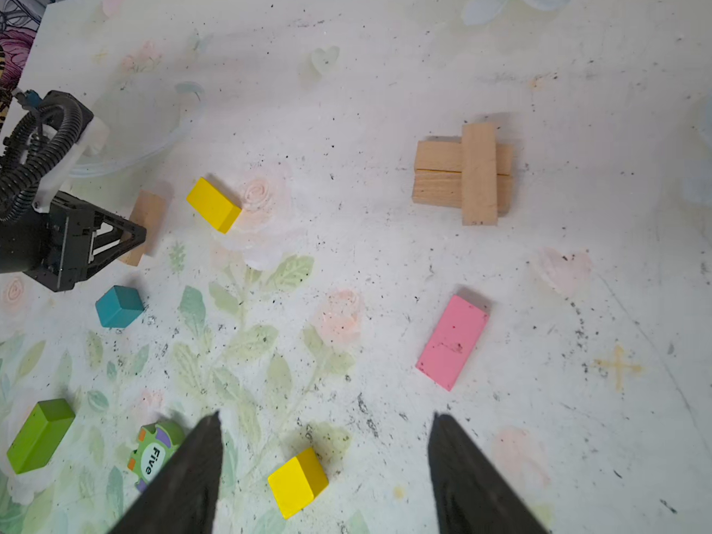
- Before I go further, how long is the pink wooden block near [464, 321]?
A: 10.1 cm
B: 17.6 cm
C: 5.9 cm
- C
- Compute the depth of the pink wooden block near [464, 321] in camera coordinates.
A: 15.0 cm
B: 27.1 cm
- B
